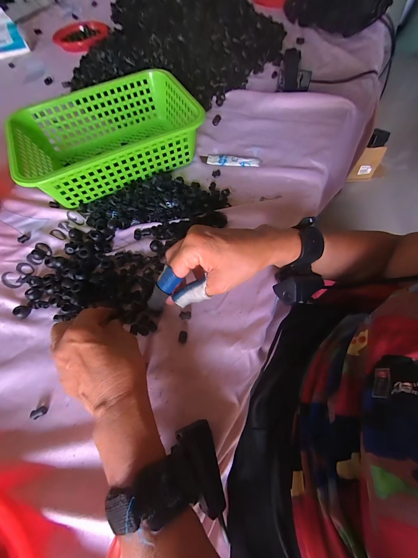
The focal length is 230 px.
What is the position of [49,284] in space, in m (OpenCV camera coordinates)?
(-0.221, 0.010, 0.331)

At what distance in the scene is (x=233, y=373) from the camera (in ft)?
0.850

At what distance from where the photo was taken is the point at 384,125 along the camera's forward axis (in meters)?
1.330

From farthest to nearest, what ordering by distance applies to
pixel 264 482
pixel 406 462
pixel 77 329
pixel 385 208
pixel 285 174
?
pixel 385 208
pixel 285 174
pixel 264 482
pixel 77 329
pixel 406 462

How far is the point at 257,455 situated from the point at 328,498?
11.1 centimetres

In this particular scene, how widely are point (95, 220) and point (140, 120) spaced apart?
262 mm

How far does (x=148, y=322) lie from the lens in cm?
29.8

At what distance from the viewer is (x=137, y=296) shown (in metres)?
0.319

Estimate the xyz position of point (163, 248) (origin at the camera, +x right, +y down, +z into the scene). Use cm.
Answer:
(-6.7, -4.3, 35.2)

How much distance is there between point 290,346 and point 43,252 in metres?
0.400

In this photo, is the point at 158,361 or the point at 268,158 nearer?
the point at 158,361

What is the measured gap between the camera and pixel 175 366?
0.270 meters

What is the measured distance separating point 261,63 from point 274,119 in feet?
0.674

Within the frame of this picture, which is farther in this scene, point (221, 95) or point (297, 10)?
point (297, 10)

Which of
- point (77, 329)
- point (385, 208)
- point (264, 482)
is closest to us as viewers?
point (77, 329)

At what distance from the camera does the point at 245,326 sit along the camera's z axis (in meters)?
0.286

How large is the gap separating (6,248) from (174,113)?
375mm

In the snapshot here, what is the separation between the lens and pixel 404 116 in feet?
4.256

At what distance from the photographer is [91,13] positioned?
87.4 centimetres

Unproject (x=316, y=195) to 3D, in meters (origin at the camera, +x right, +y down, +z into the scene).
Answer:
(0.176, -0.132, 0.375)

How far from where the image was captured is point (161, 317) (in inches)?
11.89

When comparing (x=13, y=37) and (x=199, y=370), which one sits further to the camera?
(x=13, y=37)

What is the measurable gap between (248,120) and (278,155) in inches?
4.54
